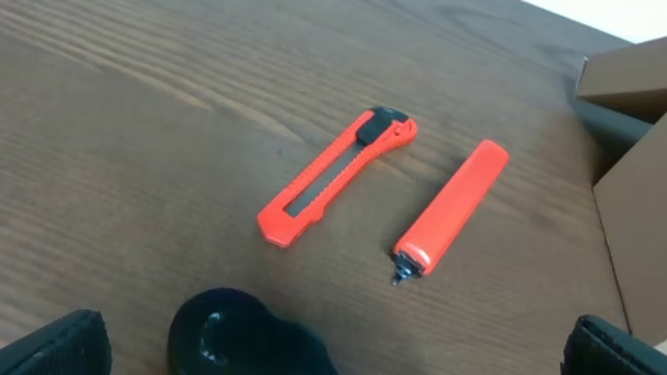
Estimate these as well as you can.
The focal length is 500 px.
How far is the red marker near column 427, row 240 from my fingertips?
Answer:
16.8 centimetres
Which way must you shift to be aligned with the red cutter near column 382, row 128: left or right?
Answer:
right
Tool tip moves 10 centimetres along its heading. Still short of the red cutter near column 382, row 128 afterwards?
Answer:
yes
